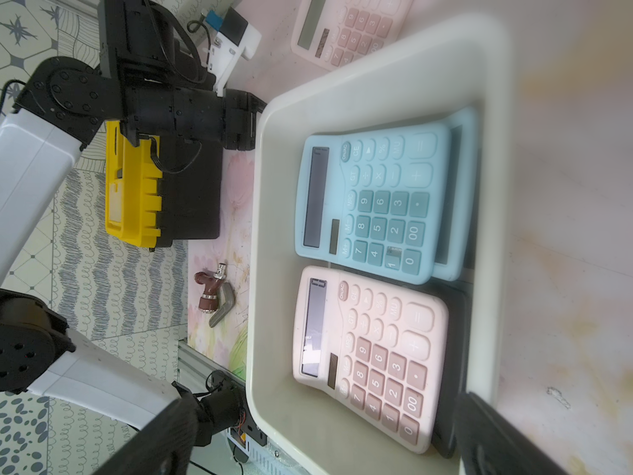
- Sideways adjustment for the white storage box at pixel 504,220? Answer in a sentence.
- The left-right offset of the white storage box at pixel 504,220 with respect to the end effector is 88 millimetres to the right.
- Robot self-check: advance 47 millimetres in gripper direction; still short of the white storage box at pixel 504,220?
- Yes.
